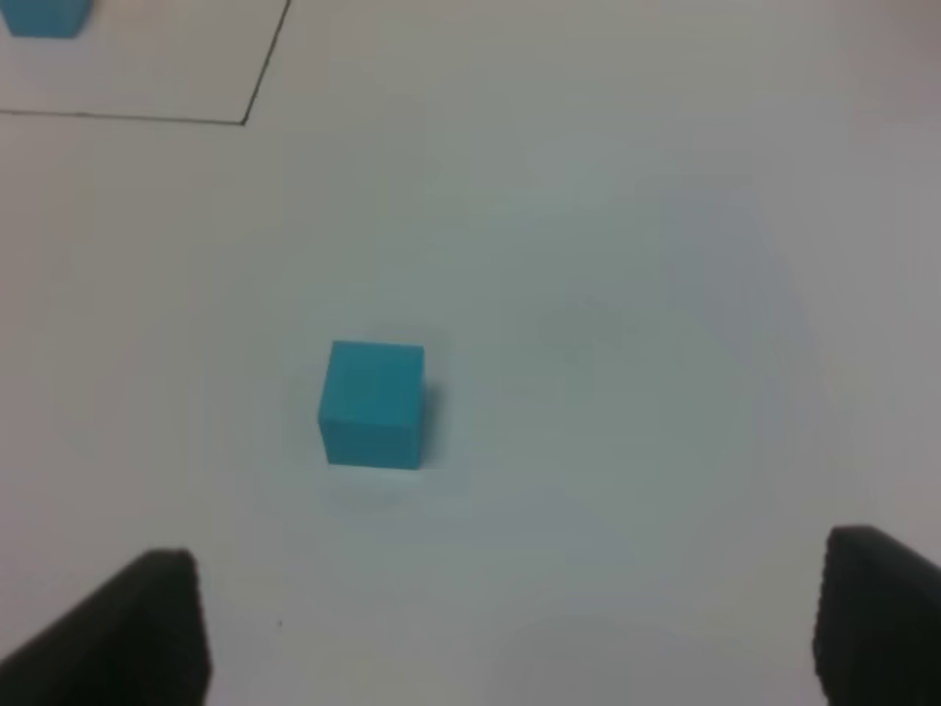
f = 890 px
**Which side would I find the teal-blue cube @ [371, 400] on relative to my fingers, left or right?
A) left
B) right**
A)

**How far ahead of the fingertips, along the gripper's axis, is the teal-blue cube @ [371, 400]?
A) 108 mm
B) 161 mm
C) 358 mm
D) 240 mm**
D)

